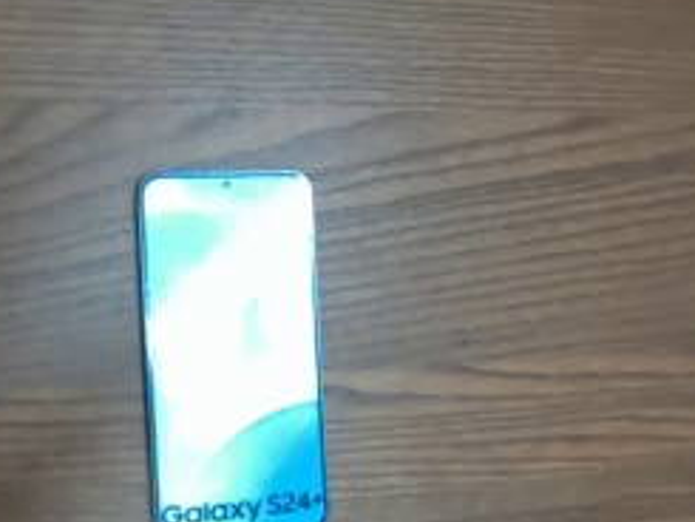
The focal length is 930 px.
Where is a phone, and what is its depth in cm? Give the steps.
Pixel: (222, 219)
Opposite edges: (147, 360), (317, 353)
Apparent size = sqrt((317 - 147)^2 + (360 - 353)^2) = 170 px
Physical size: about 7.4 cm
Distance from the camera = focal length * physical size / apparent size = 930 * 7.4 / 170 = 40.5 cm
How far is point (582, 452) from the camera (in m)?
0.455
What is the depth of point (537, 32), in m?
0.457
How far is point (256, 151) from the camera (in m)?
0.414
